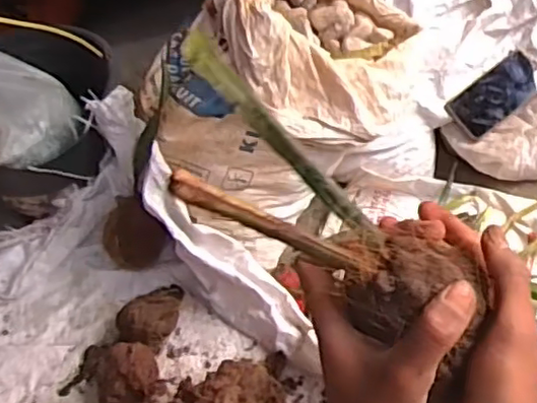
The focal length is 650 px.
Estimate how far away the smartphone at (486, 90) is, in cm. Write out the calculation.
Edges: (457, 124), (532, 64)
True span across the view ≈ 15.2 cm
Span in pixels = sqrt((532 - 457)^2 + (124 - 64)^2) = 96 px
Distance = focal length * true span / span in pixels = 650 * 15.2 / 96 = 102.9 cm
